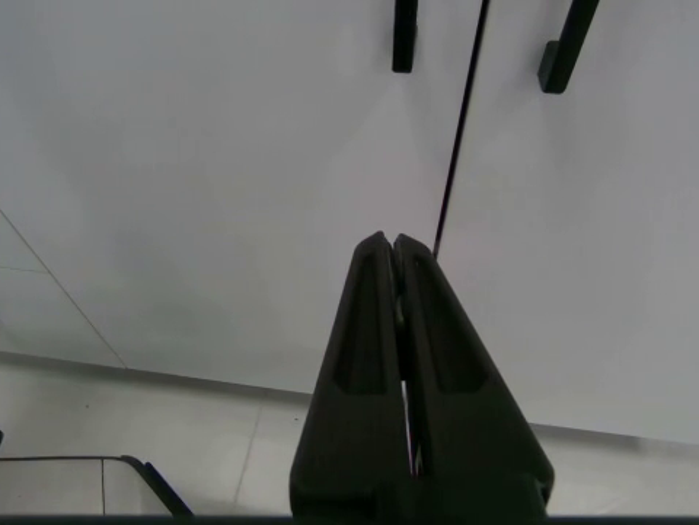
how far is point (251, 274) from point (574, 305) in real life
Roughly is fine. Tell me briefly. The distance from point (574, 305) to point (251, 274) is 27 centimeters.
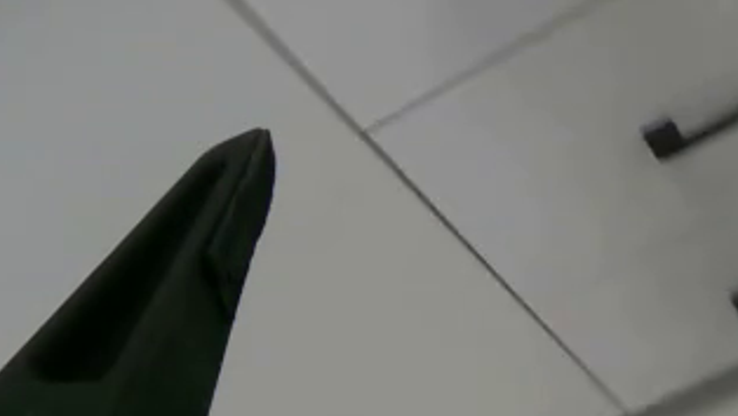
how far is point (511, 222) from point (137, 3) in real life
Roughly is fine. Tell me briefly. The distance from point (137, 3) to point (511, 222) is 24 centimeters.
